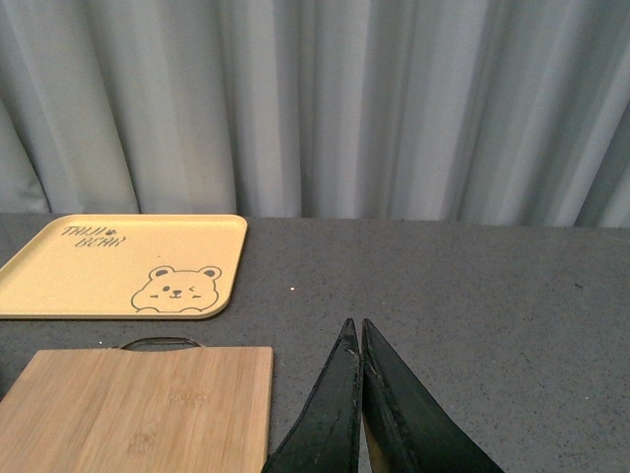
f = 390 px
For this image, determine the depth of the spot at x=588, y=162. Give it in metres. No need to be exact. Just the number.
0.59
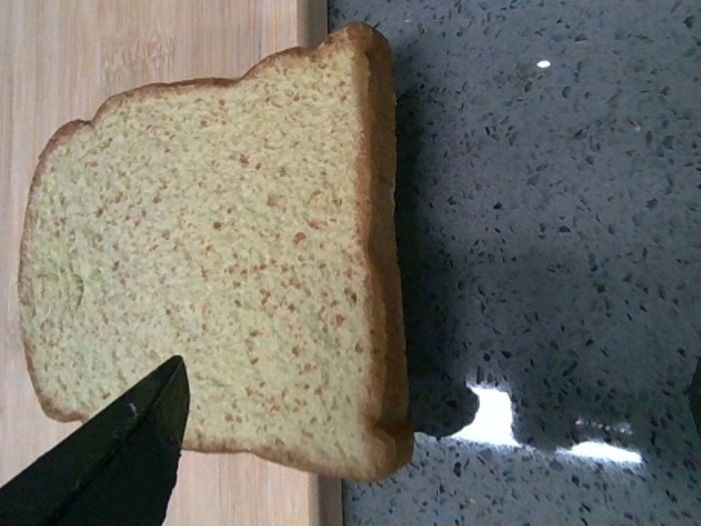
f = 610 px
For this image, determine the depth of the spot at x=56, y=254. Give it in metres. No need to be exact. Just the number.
0.21
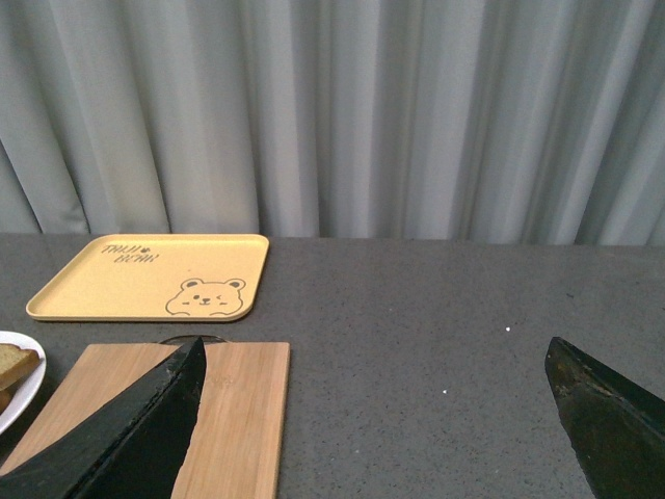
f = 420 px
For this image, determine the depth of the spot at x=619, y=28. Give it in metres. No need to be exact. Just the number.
0.57
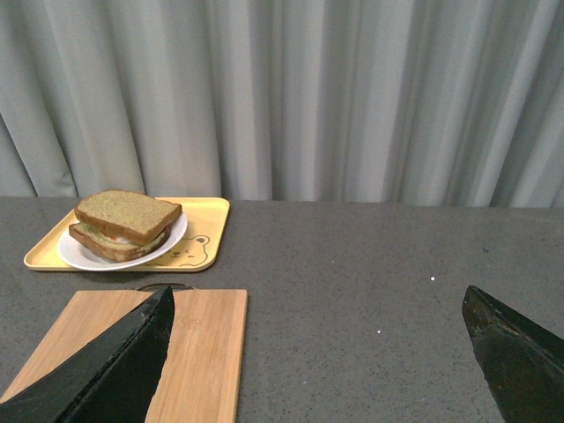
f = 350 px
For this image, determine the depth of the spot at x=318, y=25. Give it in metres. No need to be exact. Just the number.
0.59
